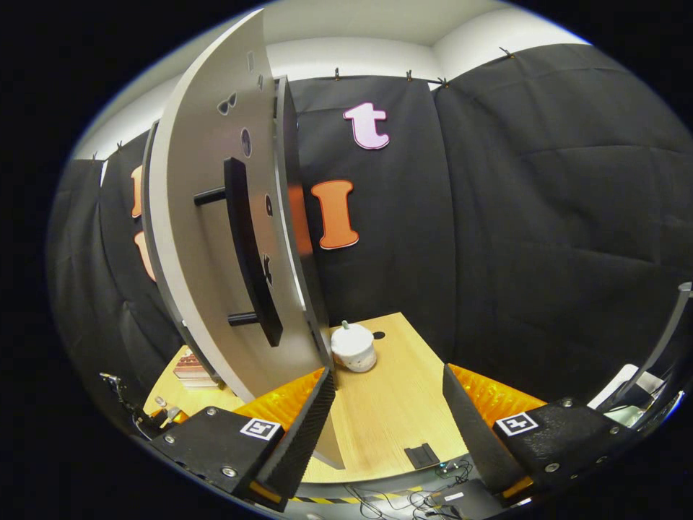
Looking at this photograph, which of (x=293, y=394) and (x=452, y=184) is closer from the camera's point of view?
(x=293, y=394)

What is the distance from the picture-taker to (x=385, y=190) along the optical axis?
957 mm

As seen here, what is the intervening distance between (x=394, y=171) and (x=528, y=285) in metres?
0.762

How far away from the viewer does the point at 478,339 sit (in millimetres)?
907

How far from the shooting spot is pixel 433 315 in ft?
3.556

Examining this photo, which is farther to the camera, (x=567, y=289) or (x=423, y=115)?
(x=423, y=115)

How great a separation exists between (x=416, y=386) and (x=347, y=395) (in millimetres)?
202

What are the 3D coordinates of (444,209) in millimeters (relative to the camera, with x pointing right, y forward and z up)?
(443, 968, 271)

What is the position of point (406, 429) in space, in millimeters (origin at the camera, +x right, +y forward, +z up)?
(120, 390, -454)

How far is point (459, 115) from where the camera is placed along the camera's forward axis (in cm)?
75.7

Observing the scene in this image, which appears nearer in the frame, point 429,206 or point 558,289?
point 558,289

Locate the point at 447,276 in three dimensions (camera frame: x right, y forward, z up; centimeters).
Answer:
(48.6, 103.8, -9.3)

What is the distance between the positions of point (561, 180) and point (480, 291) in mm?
635

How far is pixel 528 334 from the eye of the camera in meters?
0.591

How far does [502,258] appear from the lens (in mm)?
716

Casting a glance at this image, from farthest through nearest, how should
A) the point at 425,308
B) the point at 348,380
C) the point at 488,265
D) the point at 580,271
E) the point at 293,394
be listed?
the point at 425,308, the point at 488,265, the point at 348,380, the point at 580,271, the point at 293,394

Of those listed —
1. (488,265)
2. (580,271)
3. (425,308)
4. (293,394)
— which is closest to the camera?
(293,394)

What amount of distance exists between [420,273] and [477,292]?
0.946 ft

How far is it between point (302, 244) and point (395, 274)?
0.616m

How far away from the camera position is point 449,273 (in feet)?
3.390

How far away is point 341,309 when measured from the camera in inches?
42.33

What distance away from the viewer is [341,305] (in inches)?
42.15

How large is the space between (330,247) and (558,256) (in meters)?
0.874
